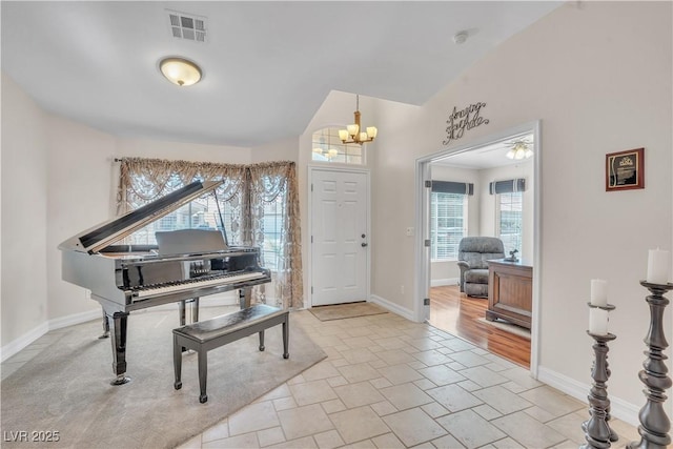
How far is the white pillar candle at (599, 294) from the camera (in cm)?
120.0
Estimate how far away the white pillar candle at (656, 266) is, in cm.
114.5
